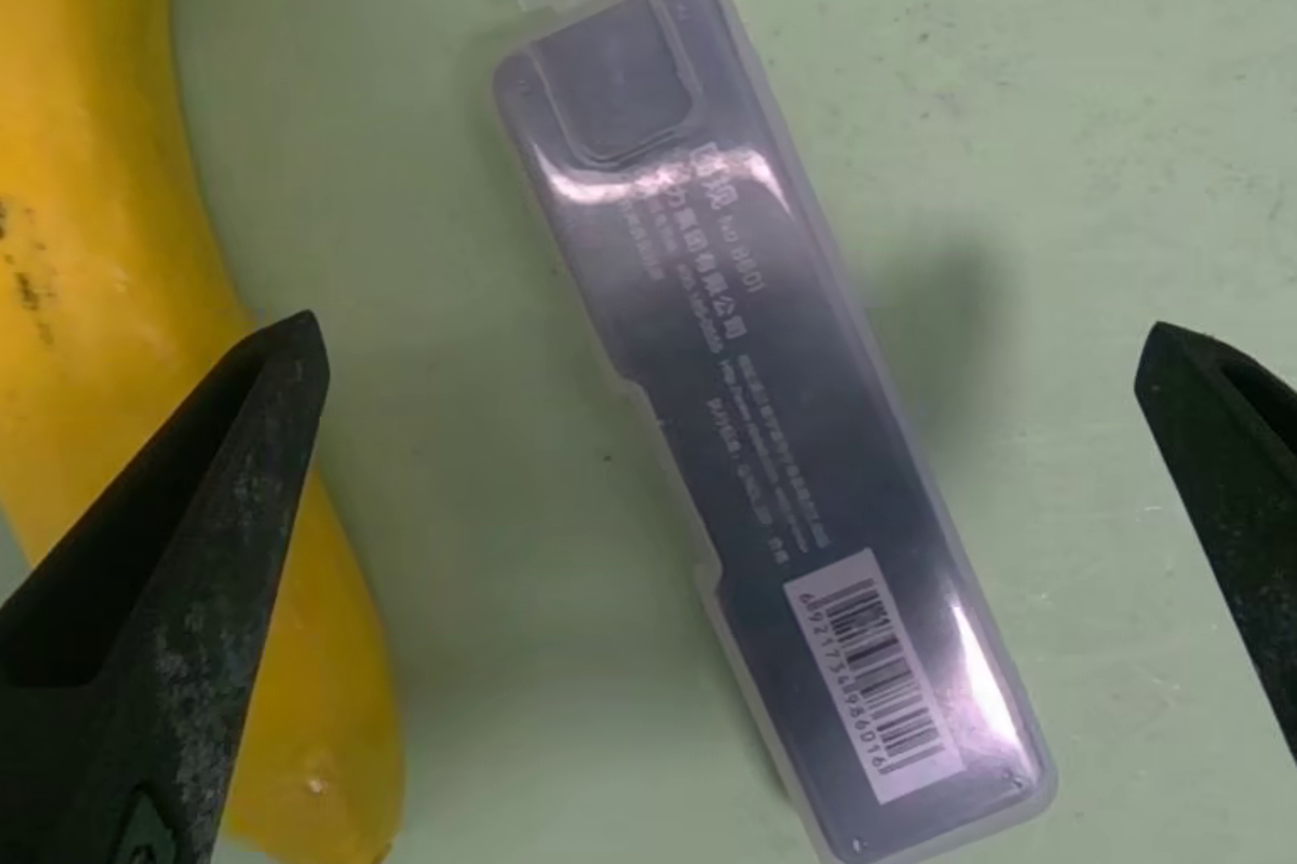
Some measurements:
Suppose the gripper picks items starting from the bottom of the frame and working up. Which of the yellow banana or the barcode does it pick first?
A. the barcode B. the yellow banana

A

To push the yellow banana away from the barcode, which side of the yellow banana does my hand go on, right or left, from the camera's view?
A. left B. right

B

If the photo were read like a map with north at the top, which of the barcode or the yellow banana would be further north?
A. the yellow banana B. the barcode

A

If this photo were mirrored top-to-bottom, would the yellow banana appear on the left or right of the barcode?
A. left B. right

A

